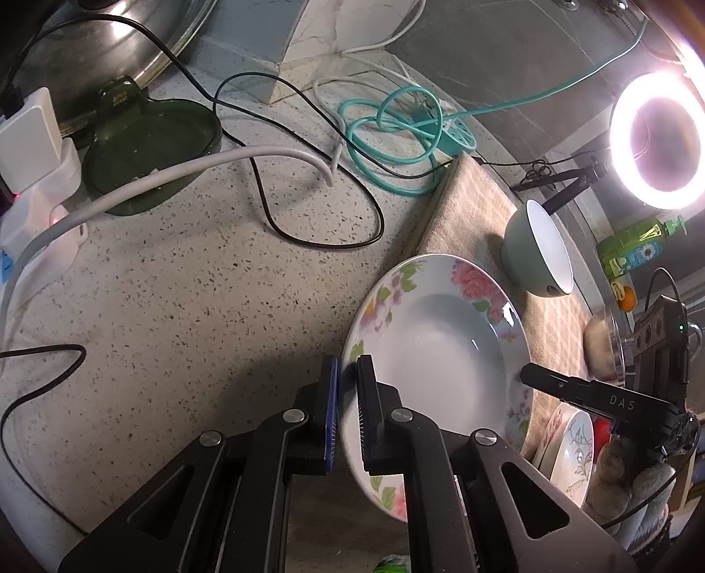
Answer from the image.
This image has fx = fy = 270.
- I want the one farther from the camera, the spot at pixel [519, 303] or the spot at pixel [520, 151].
- The spot at pixel [520, 151].
- How much distance lies between the spot at pixel [541, 430] and the spot at pixel [502, 96], point to point?
- Approx. 52.4cm.
- Kindly provide the distance between the spot at pixel [331, 225] and the spot at pixel [520, 151].
- Approx. 44.0cm.
- Estimate the camera's range to the spot at pixel [331, 225].
- Approx. 21.9cm.
